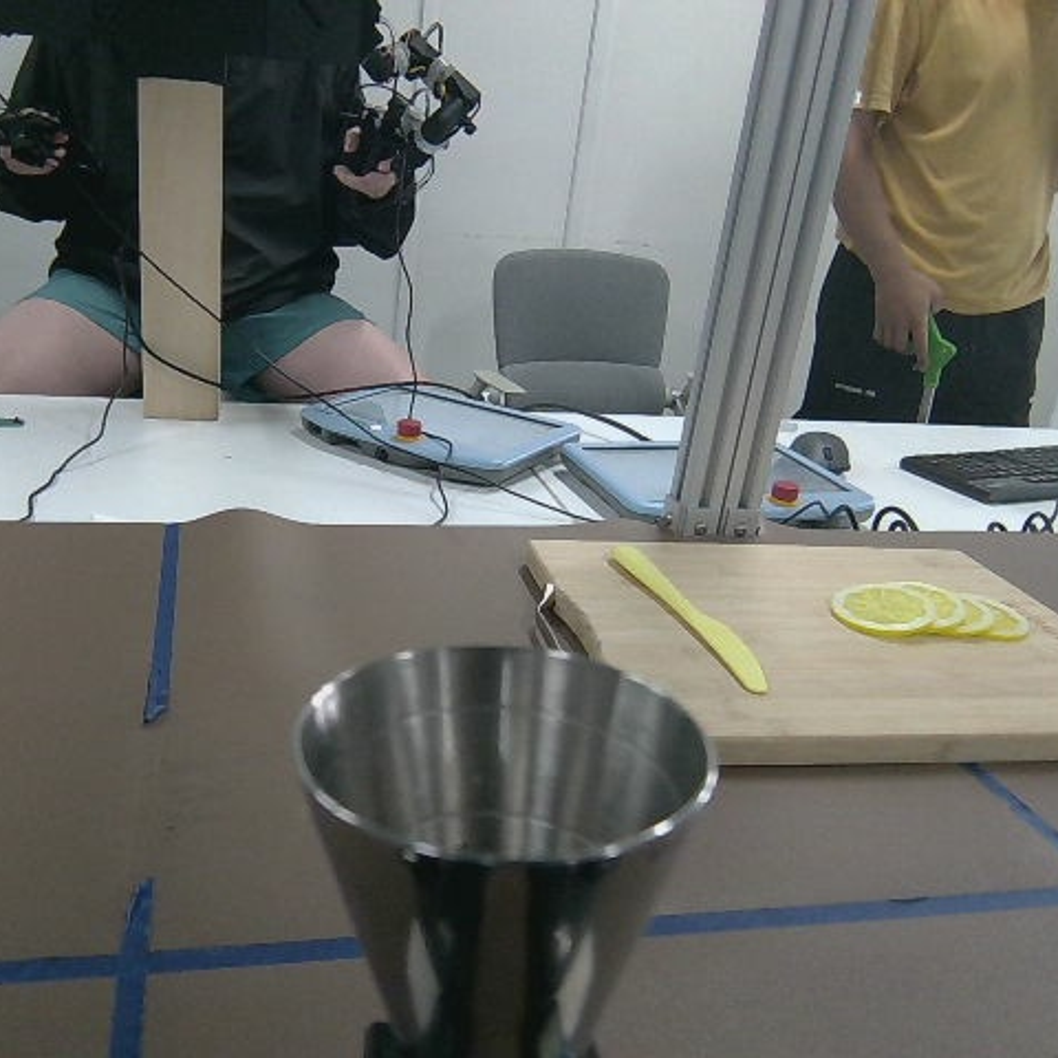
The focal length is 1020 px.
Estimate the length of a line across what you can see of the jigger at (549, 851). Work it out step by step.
True span ≈ 4.0 cm
Opposite edges: (327, 851), (671, 851)
Apparent span = 671 - 327 = 344 px
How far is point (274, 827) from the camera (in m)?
0.428
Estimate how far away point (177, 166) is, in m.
1.188
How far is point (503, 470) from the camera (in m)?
1.140
